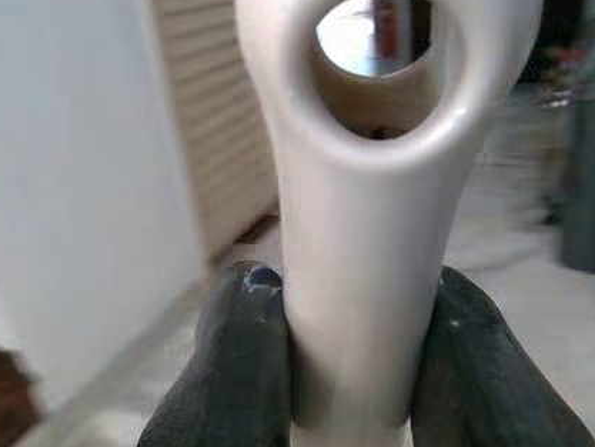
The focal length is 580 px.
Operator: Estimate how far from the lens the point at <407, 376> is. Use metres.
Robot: 0.082 metres
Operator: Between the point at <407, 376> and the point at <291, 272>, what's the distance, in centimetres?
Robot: 2.3 centimetres
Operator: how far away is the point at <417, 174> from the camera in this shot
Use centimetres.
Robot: 6.2 centimetres
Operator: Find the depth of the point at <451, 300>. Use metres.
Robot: 0.080 metres
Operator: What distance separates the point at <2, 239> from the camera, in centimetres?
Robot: 90.7 centimetres
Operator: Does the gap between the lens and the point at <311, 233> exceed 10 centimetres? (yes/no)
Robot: no
